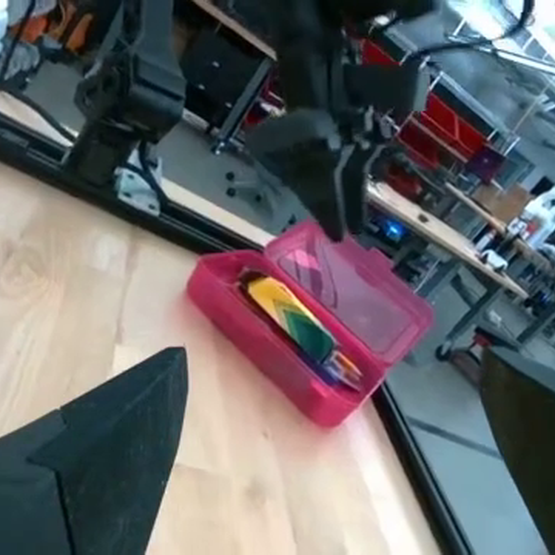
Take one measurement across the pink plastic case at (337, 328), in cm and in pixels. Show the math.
Actual span ≈ 20.2 cm
Edge pixels: (262, 253), (384, 375)
Span in the image = √((384 - 262)² + (375 - 253)²) = 173 px
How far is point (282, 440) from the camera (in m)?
0.417
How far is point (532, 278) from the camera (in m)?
3.467
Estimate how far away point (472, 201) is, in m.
3.790
